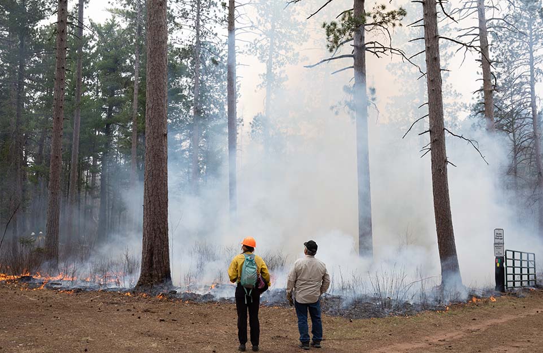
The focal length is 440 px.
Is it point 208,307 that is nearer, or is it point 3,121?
point 208,307

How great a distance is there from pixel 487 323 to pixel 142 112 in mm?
22203

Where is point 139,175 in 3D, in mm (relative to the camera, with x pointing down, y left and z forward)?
(-81, 9179, 30583)

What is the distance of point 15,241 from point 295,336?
53.2 feet

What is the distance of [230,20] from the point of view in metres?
19.6

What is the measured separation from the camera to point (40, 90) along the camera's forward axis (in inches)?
1072

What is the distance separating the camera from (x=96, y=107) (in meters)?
29.3

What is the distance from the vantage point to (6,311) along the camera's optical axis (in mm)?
8599

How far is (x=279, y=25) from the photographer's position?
30.1 m

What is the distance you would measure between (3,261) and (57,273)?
6.20 feet

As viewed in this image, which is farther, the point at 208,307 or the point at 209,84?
the point at 209,84

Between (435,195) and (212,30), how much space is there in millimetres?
18097

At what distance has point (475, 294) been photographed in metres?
11.0

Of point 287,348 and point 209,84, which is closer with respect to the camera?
point 287,348

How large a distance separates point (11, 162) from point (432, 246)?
2382 cm

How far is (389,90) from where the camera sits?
1191 inches

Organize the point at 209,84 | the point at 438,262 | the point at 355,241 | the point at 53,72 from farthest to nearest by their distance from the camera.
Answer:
1. the point at 209,84
2. the point at 53,72
3. the point at 355,241
4. the point at 438,262

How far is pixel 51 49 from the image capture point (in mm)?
25916

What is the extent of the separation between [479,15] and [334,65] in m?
8.74

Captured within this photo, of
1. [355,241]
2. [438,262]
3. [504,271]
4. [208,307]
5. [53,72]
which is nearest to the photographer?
[208,307]

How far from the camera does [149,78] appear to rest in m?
10.8

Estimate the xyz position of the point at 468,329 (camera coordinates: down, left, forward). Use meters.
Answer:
(2.86, -3.69, 8.24)

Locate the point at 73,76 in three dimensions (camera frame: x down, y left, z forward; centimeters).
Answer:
(-630, 1246, 2770)
